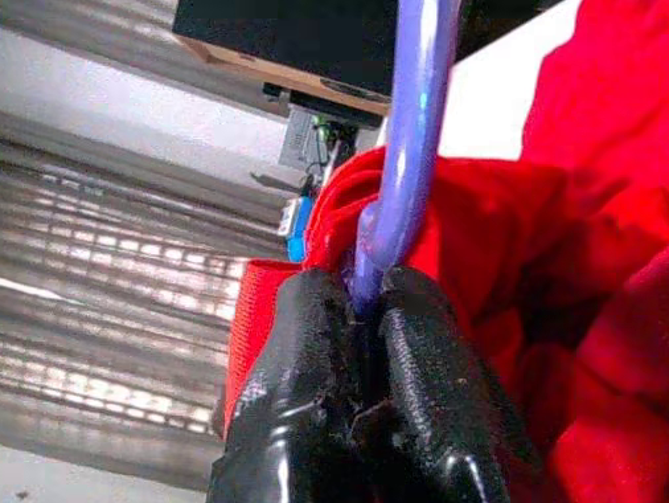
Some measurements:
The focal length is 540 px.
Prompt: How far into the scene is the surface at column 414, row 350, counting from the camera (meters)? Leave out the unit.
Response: 0.068

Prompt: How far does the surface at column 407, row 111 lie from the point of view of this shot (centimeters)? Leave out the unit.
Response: 6.2

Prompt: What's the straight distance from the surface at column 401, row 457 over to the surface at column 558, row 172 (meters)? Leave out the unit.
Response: 0.180

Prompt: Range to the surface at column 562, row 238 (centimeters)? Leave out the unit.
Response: 19.6

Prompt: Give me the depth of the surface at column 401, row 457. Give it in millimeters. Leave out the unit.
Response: 61

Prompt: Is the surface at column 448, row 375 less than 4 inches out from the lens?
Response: Yes

